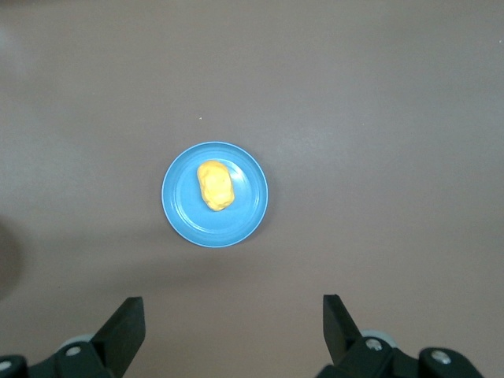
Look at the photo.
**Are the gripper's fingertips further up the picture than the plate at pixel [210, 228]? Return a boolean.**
False

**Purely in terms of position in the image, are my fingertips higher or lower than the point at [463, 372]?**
Higher

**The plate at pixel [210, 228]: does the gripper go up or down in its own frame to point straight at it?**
down

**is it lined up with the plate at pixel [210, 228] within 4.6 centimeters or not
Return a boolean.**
False

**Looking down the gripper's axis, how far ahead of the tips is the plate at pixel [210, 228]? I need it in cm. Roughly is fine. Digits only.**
41

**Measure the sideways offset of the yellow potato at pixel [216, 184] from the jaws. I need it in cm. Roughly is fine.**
left: 5

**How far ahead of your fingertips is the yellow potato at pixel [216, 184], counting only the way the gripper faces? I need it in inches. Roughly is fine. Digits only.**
15

